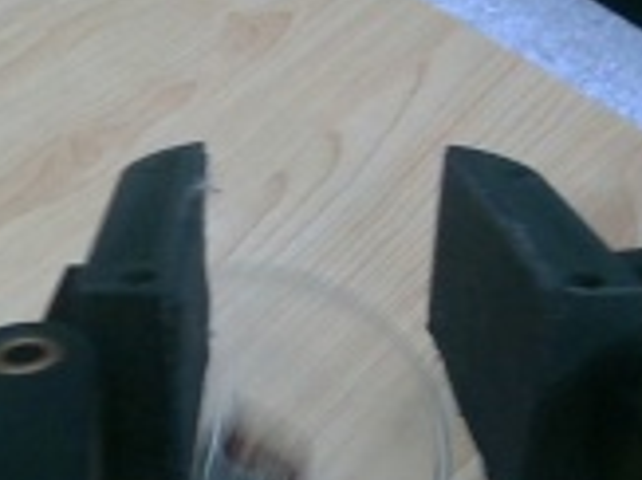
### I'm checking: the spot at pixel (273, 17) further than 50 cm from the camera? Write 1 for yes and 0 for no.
0

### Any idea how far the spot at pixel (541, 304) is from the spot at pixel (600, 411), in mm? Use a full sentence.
Measured point to point, the spot at pixel (541, 304) and the spot at pixel (600, 411) are 12 mm apart.

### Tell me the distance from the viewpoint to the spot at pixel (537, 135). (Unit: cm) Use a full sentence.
The spot at pixel (537, 135) appears at a camera distance of 36.9 cm.

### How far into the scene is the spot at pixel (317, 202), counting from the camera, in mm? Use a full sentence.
In camera coordinates, the spot at pixel (317, 202) has a depth of 323 mm.

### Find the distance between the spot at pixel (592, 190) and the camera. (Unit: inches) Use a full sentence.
In this image, the depth of the spot at pixel (592, 190) is roughly 13.9 in.

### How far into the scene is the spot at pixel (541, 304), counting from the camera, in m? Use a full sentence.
From the lens, the spot at pixel (541, 304) is about 0.082 m away.

